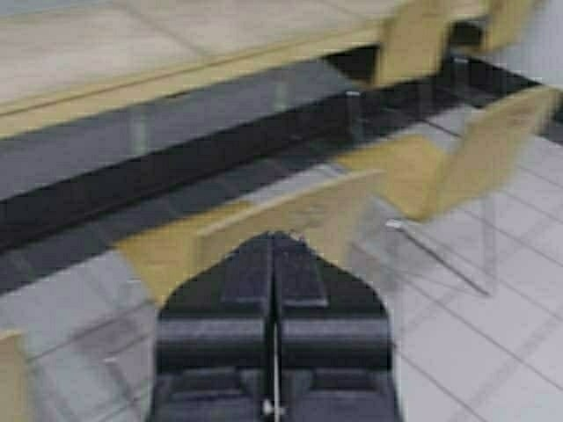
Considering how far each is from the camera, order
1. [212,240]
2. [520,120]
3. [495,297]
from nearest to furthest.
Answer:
[212,240] < [520,120] < [495,297]

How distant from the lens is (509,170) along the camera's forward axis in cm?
161.8

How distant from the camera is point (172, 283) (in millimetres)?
1225

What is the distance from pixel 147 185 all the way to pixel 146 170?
6.2 cm

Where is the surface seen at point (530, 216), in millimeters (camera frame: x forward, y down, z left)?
(2306, -39, -995)

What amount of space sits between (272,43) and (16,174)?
0.858 meters

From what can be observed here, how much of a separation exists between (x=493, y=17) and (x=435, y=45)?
1.528 ft

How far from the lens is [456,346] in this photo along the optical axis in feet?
5.702

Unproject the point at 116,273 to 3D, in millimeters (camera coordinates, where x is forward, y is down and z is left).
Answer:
(1815, 147, 507)

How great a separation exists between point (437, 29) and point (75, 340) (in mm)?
1663

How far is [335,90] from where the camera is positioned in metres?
2.554

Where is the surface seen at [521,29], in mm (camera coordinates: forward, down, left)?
(2696, -915, -1118)

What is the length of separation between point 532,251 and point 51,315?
5.402 ft

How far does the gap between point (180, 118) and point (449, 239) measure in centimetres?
107.3

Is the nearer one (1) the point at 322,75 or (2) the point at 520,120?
(2) the point at 520,120

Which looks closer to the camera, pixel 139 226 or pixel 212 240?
pixel 212 240

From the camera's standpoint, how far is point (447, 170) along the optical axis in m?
1.402

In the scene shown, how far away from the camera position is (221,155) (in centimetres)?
226.1

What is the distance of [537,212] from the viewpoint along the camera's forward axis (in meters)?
2.338

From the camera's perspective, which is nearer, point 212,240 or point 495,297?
point 212,240

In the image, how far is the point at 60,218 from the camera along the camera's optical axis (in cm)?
192.8

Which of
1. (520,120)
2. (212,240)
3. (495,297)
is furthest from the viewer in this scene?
(495,297)

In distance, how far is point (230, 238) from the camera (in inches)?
36.59
